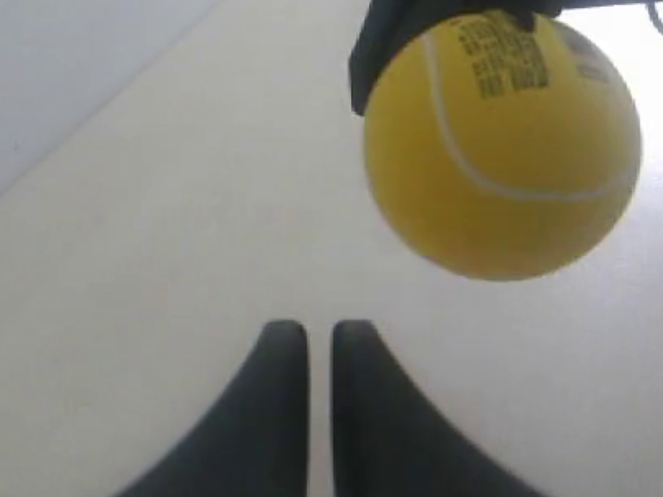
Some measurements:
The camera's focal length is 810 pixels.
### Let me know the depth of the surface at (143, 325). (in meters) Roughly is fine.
About 0.33 meters

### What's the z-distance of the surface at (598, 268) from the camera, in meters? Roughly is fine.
About 0.34 meters

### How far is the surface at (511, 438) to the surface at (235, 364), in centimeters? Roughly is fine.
About 10 centimeters

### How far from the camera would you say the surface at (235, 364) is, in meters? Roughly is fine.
About 0.31 meters

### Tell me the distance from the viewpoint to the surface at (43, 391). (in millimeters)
About 306 millimeters

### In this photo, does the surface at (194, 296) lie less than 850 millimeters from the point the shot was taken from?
Yep

